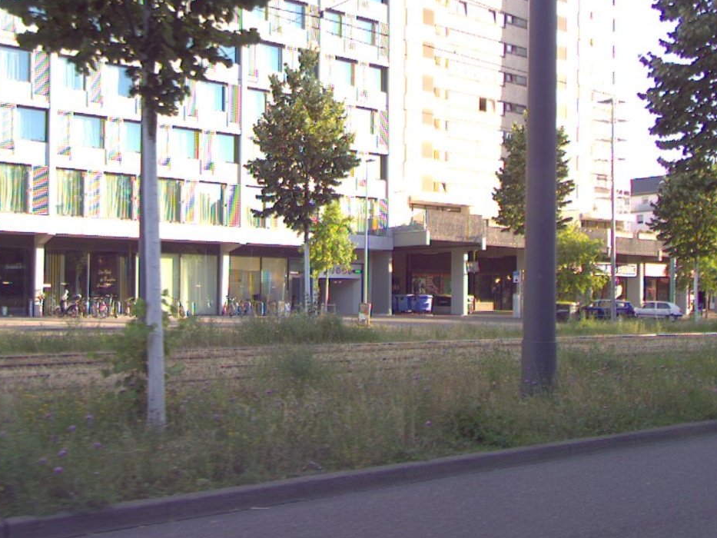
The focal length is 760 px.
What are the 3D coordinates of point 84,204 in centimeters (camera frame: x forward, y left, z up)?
(3753, 1418, 323)

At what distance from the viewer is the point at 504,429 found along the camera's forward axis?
7314 millimetres

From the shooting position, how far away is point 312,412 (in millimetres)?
6557

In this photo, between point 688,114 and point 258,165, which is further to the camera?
point 258,165

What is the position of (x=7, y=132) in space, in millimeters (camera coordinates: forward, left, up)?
(34947, 17195, 6511)

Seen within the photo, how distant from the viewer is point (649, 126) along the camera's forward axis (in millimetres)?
13544

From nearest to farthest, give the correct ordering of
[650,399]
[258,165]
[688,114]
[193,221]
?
[650,399]
[688,114]
[258,165]
[193,221]

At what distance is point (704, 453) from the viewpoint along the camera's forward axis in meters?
7.42

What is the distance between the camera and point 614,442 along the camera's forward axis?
25.1ft

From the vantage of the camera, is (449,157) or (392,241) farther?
(449,157)

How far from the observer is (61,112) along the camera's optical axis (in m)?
36.8

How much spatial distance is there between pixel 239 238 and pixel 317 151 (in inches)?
977

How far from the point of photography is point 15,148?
3523cm

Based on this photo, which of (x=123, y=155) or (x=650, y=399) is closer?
(x=650, y=399)

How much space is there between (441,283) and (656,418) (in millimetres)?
55172

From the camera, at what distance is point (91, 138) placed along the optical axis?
125ft

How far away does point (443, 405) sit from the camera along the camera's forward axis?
7.35 m

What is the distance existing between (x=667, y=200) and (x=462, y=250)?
75.4 feet

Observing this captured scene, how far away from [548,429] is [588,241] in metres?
48.1

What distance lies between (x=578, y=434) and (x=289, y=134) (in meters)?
14.9

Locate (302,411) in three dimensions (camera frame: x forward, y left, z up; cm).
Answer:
(662, 50, -120)

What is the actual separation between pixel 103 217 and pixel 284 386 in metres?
32.5

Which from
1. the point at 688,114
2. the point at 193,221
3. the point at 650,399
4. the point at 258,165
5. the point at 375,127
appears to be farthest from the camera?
the point at 375,127
